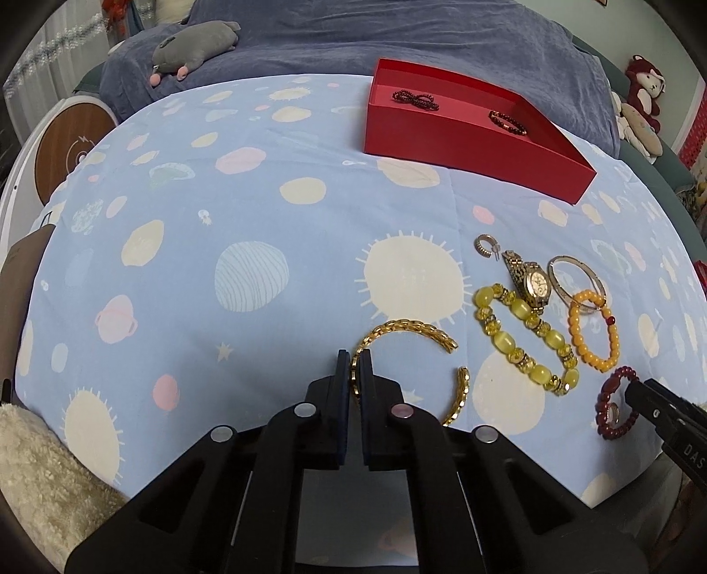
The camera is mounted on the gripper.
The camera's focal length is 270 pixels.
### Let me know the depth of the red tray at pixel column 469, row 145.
The camera depth at the red tray at pixel column 469, row 145 is 19.4 cm.

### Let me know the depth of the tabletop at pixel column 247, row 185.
The camera depth at the tabletop at pixel column 247, row 185 is 19.2 cm.

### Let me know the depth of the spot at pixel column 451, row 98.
The camera depth at the spot at pixel column 451, row 98 is 33.9 cm.

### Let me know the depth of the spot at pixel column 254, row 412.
The camera depth at the spot at pixel column 254, row 412 is 11.0 cm.

